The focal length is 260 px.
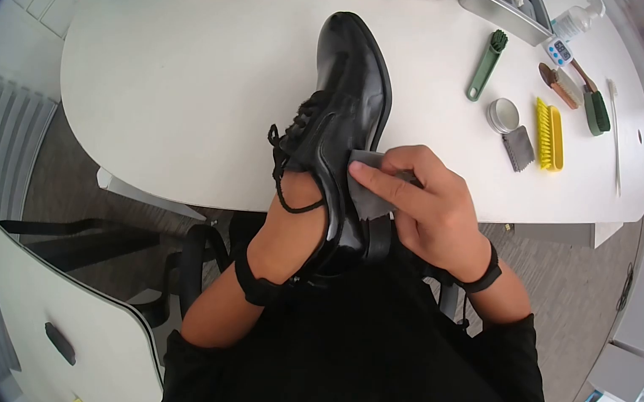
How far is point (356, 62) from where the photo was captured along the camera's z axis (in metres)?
0.23

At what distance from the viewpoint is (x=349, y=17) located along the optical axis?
229 mm

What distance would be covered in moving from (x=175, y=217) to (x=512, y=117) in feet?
3.89

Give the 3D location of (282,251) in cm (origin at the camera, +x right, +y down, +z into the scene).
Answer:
(-3.5, 4.5, 22.4)

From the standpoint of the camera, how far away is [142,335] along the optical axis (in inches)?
11.61

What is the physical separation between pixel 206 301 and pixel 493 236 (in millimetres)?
1256

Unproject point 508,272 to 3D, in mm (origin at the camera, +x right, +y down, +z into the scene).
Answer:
(248, 99, 272)

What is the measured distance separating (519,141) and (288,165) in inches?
14.93

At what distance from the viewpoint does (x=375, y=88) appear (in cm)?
23.1

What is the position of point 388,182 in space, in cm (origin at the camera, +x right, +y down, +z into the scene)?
(5.3, -1.4, 19.9)

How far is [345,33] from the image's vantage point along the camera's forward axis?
23.0cm

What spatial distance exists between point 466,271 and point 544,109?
0.38m

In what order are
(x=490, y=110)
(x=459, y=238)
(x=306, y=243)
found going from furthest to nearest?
(x=490, y=110) → (x=306, y=243) → (x=459, y=238)

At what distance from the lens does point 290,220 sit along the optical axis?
0.732ft

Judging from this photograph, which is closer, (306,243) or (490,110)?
(306,243)

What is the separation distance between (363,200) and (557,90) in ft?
1.75

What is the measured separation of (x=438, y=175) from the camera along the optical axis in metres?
0.19

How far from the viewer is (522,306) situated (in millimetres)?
262

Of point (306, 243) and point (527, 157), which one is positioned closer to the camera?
point (306, 243)

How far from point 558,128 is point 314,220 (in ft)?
1.61

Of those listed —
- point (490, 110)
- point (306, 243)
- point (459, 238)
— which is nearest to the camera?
point (459, 238)

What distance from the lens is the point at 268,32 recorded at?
324mm
